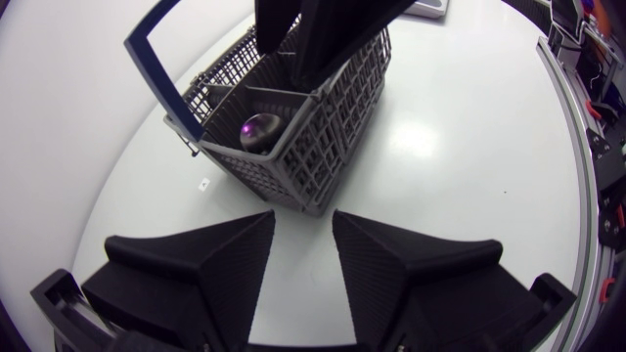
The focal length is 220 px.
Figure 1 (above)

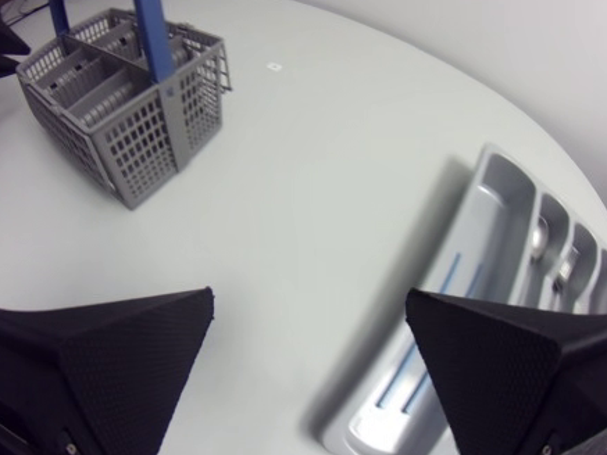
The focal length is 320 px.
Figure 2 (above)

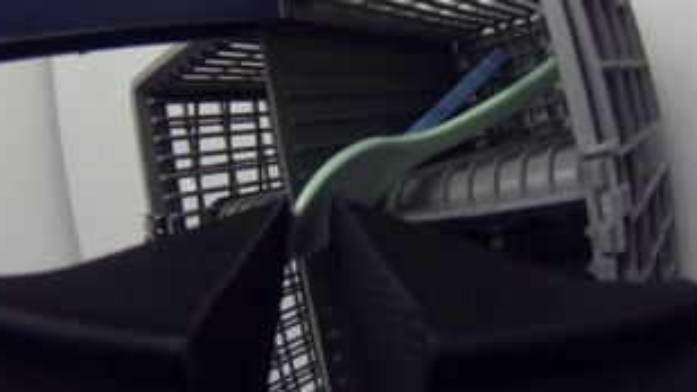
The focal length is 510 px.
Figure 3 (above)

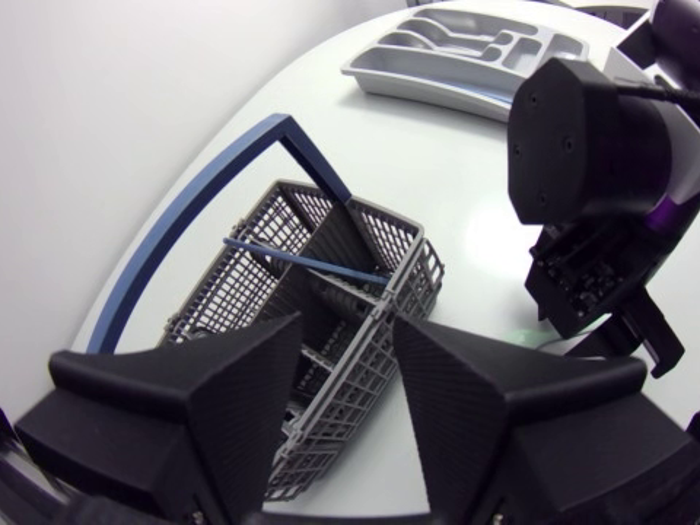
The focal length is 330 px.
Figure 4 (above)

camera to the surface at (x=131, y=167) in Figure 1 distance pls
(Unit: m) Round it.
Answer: ~0.38 m
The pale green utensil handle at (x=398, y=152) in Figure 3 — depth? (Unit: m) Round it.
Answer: ~0.12 m
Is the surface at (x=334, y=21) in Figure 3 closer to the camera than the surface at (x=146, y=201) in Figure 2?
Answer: yep
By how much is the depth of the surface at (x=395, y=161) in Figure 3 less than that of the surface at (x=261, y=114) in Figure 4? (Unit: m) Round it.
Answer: 0.47 m
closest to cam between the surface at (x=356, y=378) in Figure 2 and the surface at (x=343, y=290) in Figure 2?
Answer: the surface at (x=356, y=378) in Figure 2
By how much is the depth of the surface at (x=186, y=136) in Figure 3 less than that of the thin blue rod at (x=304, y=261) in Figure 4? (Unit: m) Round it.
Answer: 0.05 m
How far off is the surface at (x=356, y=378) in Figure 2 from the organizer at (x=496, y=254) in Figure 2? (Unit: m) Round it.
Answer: ~0.21 m
